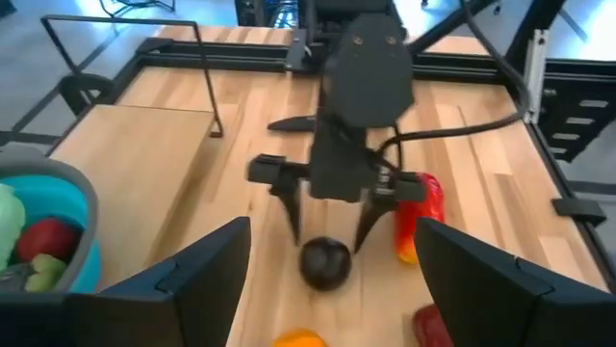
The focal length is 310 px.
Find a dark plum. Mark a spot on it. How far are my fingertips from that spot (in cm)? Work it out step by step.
Where the fingertips would meet: at (339, 231), depth ≈ 11.0 cm
Dark plum: at (326, 262), depth ≈ 32.0 cm
Forward = object depth − fingertip depth = 32.0 − 11.0 = 21.0 cm
Right of the fingertips ≈ 0.7 cm
Down from the fingertips ≈ 6.9 cm
Straight-line distance = √(forward² + right² + down²) = √(21.0² + 0.7² + 6.9²) = 22.1 cm
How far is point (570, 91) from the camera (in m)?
0.580
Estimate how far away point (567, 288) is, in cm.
6.0
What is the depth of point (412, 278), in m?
0.353
